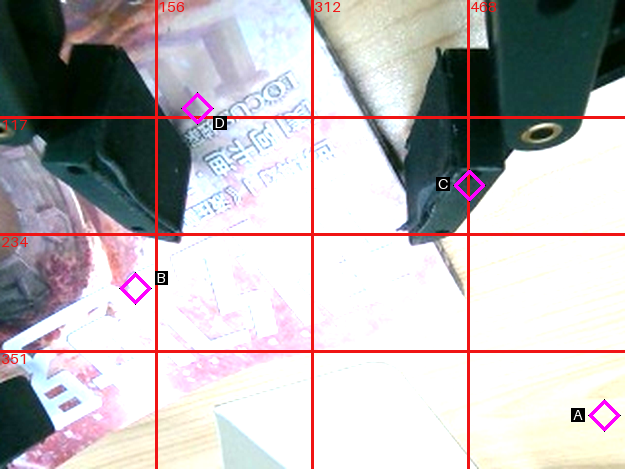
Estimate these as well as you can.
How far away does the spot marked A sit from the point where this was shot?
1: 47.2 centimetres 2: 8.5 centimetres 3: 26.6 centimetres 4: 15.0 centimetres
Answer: 4
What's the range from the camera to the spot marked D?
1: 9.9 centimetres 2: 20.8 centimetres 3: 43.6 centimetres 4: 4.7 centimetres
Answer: 1
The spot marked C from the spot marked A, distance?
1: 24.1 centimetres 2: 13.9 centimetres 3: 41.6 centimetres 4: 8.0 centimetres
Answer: 2
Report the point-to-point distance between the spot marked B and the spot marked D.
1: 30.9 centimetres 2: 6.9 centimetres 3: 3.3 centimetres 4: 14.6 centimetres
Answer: 2
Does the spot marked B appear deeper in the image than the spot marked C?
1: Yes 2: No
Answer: 1
